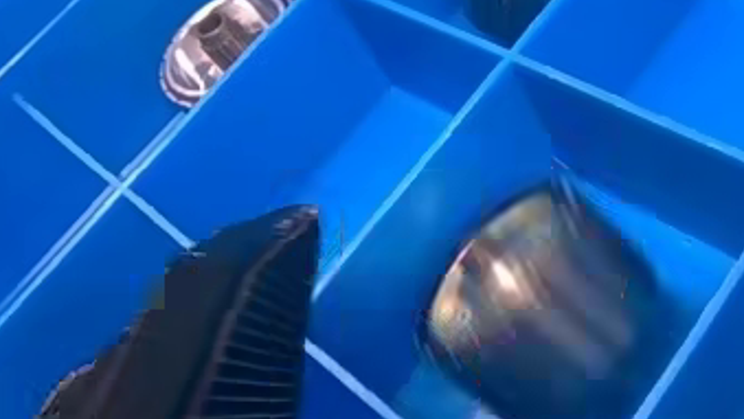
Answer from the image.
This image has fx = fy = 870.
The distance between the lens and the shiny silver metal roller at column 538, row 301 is 5.2 in.
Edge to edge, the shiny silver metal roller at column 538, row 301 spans 1.4 in.
